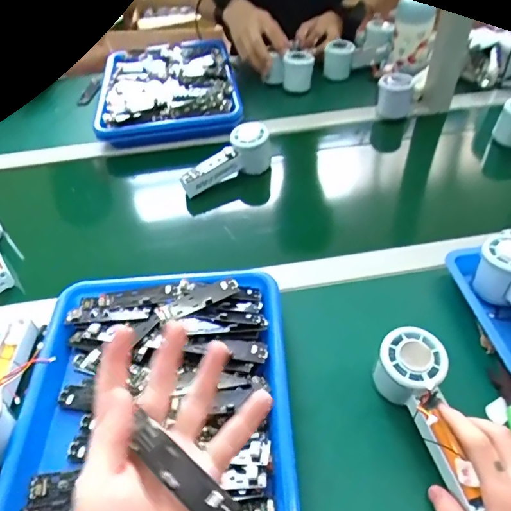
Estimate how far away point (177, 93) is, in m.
0.802
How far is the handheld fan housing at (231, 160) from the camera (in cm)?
66.4
